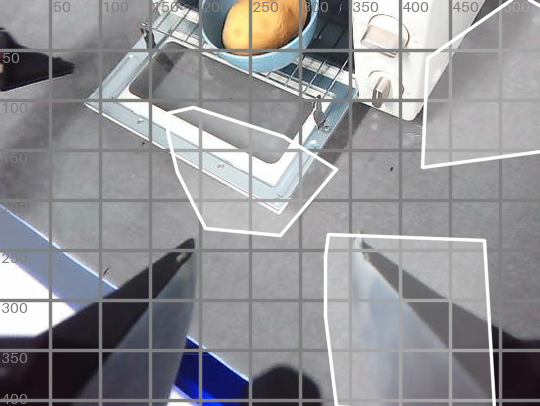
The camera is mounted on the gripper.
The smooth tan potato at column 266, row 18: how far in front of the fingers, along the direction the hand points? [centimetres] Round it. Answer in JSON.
{"estimate_cm": 34}

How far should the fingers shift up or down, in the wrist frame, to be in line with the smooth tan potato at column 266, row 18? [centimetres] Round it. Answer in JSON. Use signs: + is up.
{"up_cm": 4}

